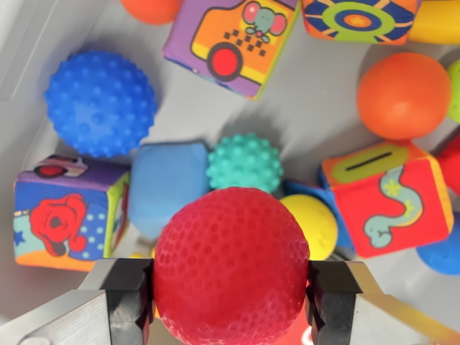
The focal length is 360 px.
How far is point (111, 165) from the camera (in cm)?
34.9
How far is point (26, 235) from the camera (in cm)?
30.6
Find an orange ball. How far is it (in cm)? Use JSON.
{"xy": [405, 93], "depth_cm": 27.7}
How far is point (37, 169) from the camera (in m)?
0.302
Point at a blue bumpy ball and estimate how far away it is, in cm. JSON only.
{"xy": [99, 96], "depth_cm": 26.7}
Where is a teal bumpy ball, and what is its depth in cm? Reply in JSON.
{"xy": [245, 161], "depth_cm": 30.2}
